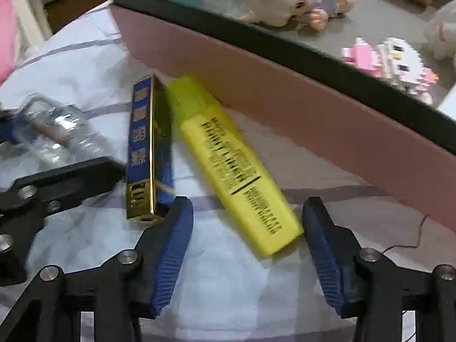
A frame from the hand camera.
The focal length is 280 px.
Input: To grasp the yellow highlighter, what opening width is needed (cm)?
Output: 2.3 centimeters
